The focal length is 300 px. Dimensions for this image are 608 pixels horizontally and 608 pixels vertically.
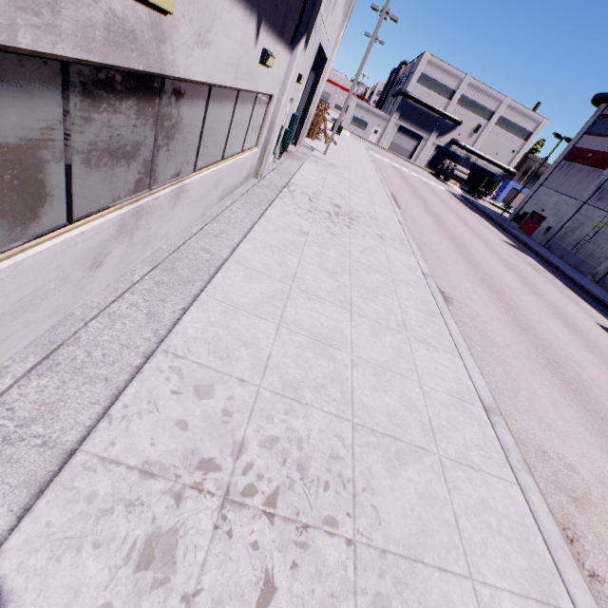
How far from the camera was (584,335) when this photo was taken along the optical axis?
12258 millimetres

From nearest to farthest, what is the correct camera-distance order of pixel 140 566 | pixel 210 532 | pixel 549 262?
pixel 140 566 < pixel 210 532 < pixel 549 262

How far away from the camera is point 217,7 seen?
3859 mm

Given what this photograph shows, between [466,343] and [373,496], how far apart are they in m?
5.31

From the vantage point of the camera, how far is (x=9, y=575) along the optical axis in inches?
72.9

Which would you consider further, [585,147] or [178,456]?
[585,147]

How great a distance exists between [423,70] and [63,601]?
224 feet

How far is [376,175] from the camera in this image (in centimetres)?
2281

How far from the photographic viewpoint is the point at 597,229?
88.6 ft

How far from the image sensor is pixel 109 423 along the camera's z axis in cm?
271

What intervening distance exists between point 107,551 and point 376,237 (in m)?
10.0

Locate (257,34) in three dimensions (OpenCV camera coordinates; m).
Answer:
(-0.84, -4.91, 5.54)

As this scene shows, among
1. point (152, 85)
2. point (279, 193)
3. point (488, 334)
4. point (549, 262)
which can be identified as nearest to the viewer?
point (152, 85)

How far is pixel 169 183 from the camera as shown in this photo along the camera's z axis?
188 inches

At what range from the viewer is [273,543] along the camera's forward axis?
250 centimetres

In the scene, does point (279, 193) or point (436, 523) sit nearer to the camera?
point (436, 523)

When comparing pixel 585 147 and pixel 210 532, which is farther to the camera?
pixel 585 147

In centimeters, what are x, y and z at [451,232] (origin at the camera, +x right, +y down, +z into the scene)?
(893, -434, 1838)

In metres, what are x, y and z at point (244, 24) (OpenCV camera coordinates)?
(-0.94, -4.44, 4.83)

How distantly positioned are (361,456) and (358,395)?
88 cm

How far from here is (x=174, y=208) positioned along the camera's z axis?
511 centimetres

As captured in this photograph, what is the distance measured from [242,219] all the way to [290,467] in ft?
19.6

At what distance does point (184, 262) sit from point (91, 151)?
2.37 metres
